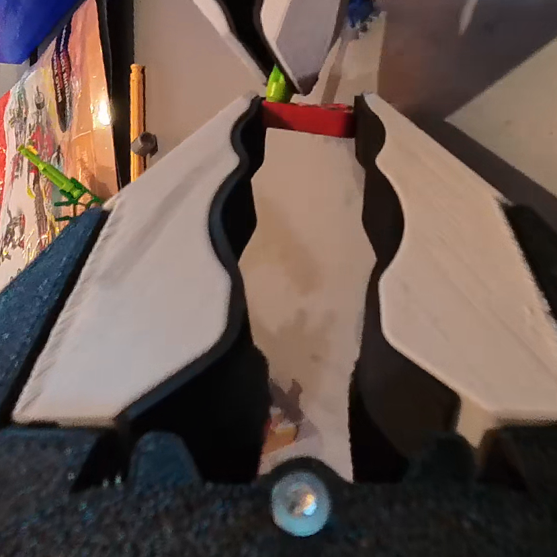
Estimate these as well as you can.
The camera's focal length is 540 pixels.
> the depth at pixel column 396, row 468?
Roughly 16.2cm.
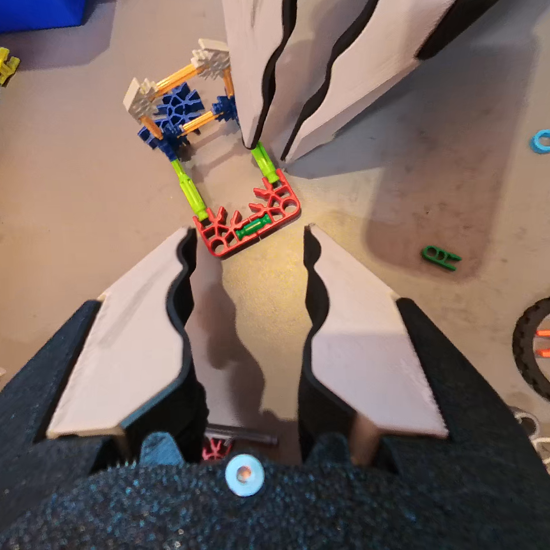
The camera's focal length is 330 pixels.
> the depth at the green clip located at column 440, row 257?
Roughly 14.6cm.
